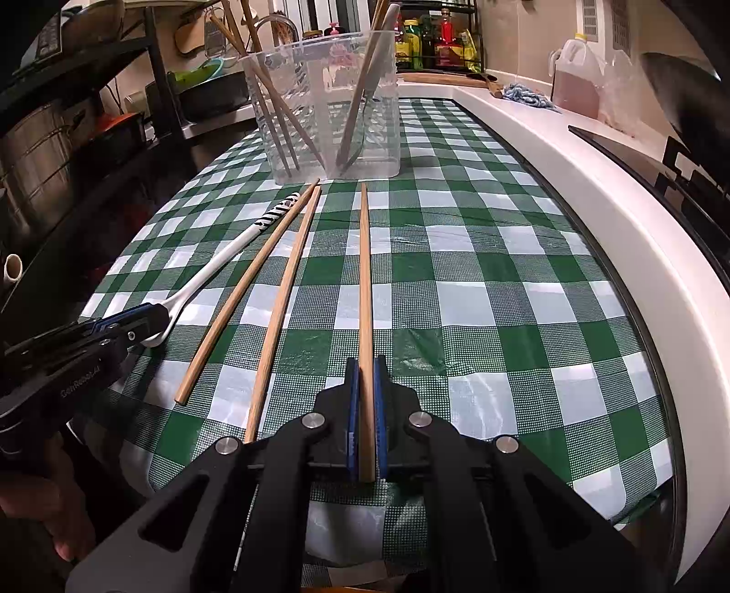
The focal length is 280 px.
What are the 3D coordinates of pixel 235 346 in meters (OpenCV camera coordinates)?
(-0.072, 0.027, 0.143)

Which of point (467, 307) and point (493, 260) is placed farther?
point (493, 260)

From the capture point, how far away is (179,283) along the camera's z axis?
19.0 cm

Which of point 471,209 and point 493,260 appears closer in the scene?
point 493,260

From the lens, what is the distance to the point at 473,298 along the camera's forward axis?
152 mm

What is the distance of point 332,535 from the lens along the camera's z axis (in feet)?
0.258

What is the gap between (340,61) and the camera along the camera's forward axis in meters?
0.179

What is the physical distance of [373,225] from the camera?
0.208 meters

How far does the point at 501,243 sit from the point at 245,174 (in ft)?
1.047

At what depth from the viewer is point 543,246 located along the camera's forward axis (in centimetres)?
17.6

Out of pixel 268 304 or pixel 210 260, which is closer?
pixel 268 304

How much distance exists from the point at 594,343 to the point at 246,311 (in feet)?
0.685

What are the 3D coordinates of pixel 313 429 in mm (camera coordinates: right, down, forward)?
(-15, 38, 75)

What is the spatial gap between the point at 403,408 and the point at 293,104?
10.59 inches

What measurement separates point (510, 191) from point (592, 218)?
0.094m

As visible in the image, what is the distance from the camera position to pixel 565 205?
20.0 cm

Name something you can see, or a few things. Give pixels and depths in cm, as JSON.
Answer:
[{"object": "spoon bowl", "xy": [154, 341], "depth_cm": 14.5}]

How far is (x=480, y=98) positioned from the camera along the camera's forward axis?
37.0 cm
